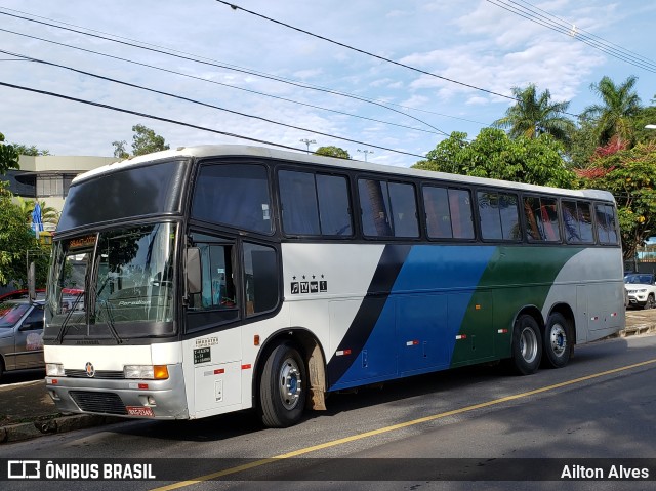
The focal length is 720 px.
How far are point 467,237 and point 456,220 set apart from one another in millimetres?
377

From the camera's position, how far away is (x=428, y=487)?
6117mm

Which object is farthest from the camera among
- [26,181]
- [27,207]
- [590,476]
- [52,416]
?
[26,181]

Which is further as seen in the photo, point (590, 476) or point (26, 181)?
point (26, 181)

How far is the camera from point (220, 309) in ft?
27.7

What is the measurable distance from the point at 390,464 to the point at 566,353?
9.12 metres

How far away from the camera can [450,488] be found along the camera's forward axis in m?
6.10

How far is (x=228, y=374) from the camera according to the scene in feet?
27.4

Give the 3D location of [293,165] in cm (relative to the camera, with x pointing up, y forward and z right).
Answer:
(108, 980, -46)

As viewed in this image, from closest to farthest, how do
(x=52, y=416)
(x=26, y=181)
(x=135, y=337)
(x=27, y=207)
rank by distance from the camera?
(x=135, y=337) < (x=52, y=416) < (x=27, y=207) < (x=26, y=181)

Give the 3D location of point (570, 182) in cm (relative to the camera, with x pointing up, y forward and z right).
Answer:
(232, 2686, 898)

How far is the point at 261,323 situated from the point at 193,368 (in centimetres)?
121

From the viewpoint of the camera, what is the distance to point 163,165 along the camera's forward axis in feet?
28.1

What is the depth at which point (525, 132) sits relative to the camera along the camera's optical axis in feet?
144

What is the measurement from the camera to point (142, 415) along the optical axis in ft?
25.9

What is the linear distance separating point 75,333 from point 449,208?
6.60m

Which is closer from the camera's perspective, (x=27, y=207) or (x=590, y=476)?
(x=590, y=476)

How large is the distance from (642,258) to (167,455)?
58625 millimetres

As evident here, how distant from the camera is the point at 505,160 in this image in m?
25.2

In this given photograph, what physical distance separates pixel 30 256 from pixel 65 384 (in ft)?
66.7

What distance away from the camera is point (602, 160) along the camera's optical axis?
128 ft

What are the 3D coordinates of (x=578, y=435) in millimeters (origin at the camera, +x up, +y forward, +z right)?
(-2113, 8078, 2793)
